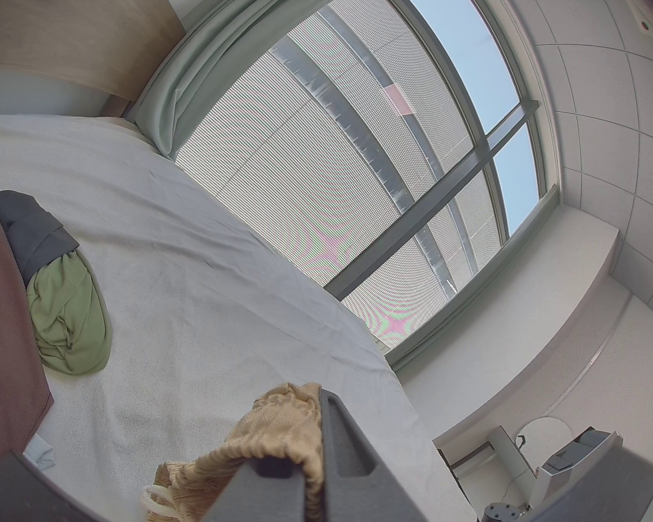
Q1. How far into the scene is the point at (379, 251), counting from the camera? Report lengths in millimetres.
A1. Looks like 1500 mm.

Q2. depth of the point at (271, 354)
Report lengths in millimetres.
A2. It's about 443 mm away.

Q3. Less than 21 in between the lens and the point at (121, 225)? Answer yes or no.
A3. yes

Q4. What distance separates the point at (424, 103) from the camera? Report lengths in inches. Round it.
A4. Estimated at 48 in.

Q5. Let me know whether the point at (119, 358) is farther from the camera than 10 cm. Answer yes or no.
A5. yes

